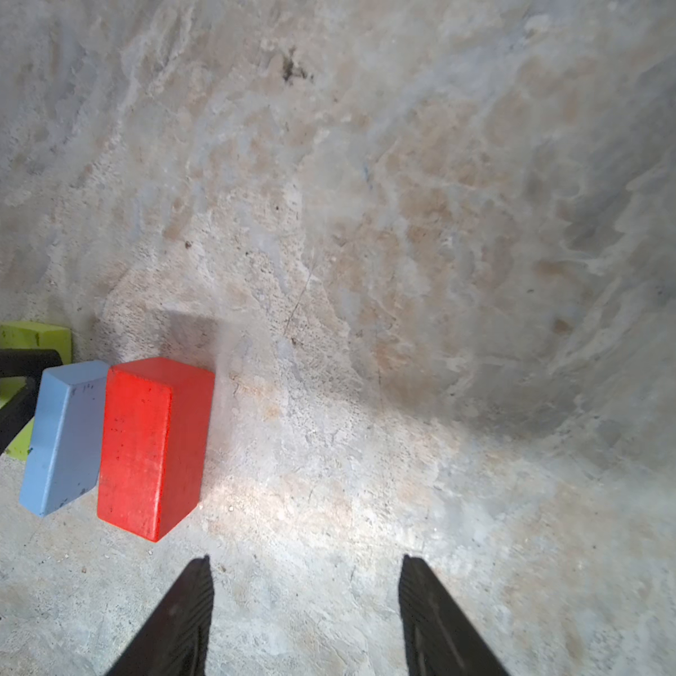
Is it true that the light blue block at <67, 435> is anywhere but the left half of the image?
no
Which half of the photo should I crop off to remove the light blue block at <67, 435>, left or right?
left
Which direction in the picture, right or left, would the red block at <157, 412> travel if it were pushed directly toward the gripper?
right
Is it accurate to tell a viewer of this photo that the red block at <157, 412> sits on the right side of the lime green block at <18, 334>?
yes
